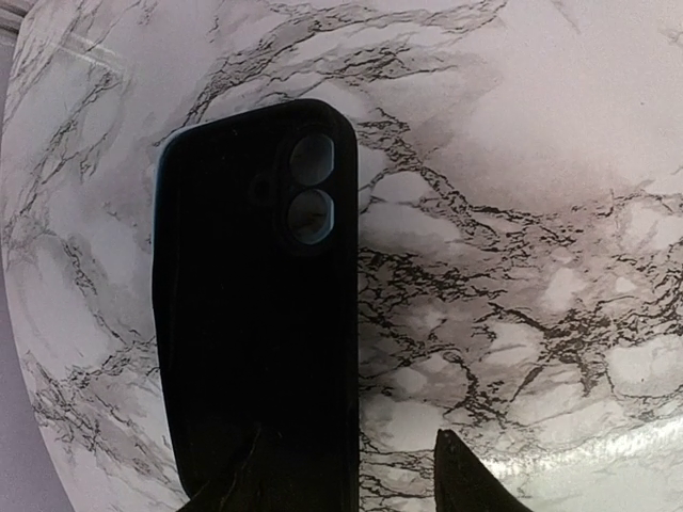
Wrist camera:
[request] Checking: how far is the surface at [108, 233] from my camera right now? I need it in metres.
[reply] ~0.150 m
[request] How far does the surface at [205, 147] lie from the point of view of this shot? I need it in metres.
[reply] ~0.112 m
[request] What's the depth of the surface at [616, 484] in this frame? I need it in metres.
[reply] ~0.095 m
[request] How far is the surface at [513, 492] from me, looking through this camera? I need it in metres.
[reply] ~0.107 m
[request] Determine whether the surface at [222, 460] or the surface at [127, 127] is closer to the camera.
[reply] the surface at [222, 460]
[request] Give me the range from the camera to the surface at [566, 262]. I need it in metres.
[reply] ~0.099 m
